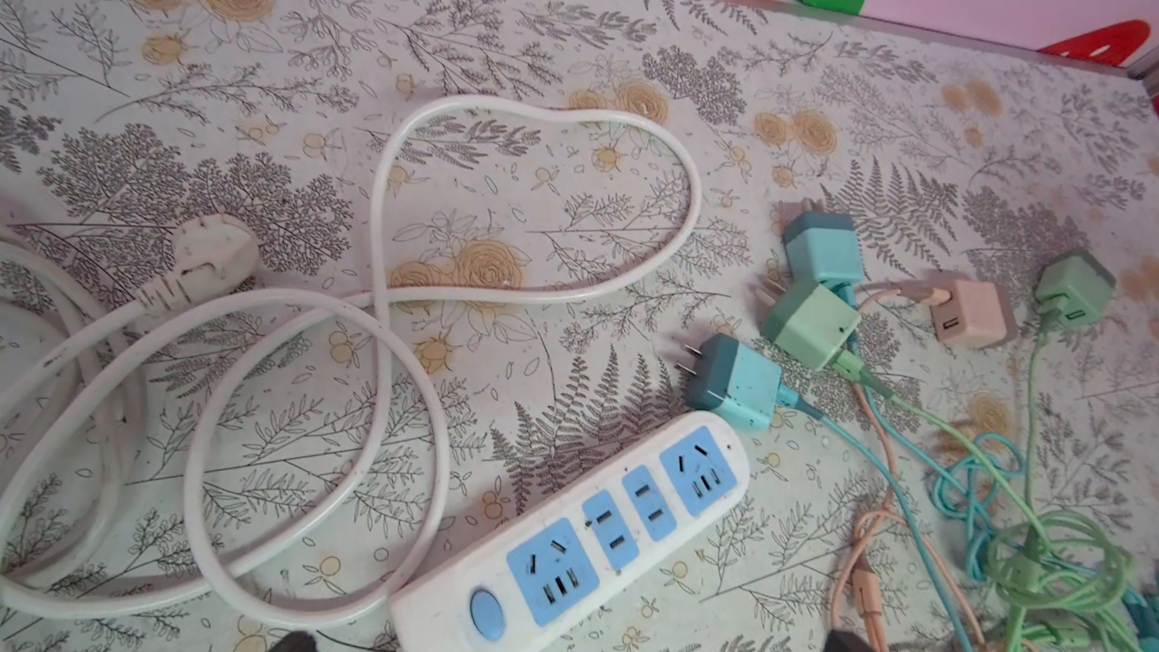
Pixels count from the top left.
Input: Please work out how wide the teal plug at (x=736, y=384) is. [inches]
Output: The teal plug at (x=736, y=384) is roughly 2.0 inches across.
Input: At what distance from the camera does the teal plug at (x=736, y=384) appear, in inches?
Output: The depth of the teal plug at (x=736, y=384) is 11.5 inches.
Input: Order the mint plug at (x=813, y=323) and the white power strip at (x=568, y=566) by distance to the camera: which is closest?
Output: Comparing the mint plug at (x=813, y=323) and the white power strip at (x=568, y=566), the smaller distance from the camera belongs to the white power strip.
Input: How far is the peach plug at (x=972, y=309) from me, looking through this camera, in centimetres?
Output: The depth of the peach plug at (x=972, y=309) is 35.6 centimetres.
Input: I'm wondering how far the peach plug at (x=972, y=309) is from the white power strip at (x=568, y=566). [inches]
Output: In the real scene, the white power strip at (x=568, y=566) and the peach plug at (x=972, y=309) are separated by 12.6 inches, point to point.
